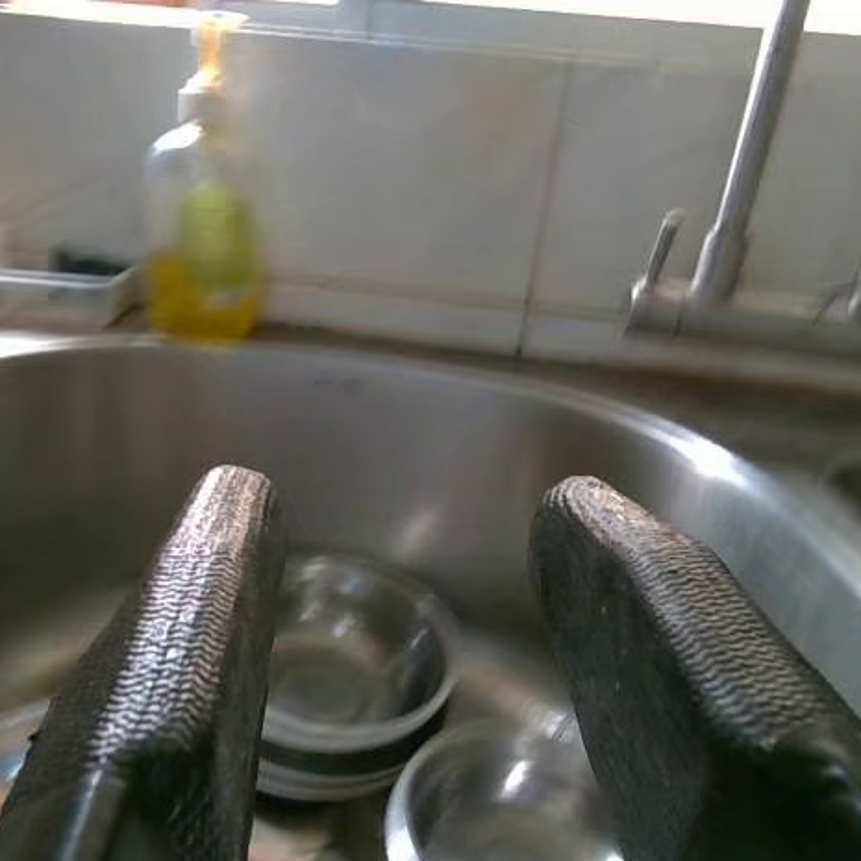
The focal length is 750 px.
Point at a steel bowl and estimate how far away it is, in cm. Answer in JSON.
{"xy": [495, 810], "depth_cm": 38.5}
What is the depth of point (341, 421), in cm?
50.5
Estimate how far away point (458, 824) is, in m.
0.38
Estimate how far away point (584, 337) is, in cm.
52.5
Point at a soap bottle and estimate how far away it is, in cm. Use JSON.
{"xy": [202, 278], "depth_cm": 47.4}
